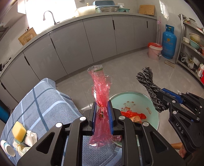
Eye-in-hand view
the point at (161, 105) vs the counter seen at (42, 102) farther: the counter seen at (42, 102)
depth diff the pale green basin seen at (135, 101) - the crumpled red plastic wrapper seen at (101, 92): 207 mm
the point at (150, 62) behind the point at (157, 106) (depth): 948 mm
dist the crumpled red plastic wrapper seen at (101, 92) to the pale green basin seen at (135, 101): 267 mm
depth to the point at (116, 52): 1173 mm
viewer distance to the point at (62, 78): 1078 mm
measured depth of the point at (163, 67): 935 mm
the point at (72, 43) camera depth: 827 mm
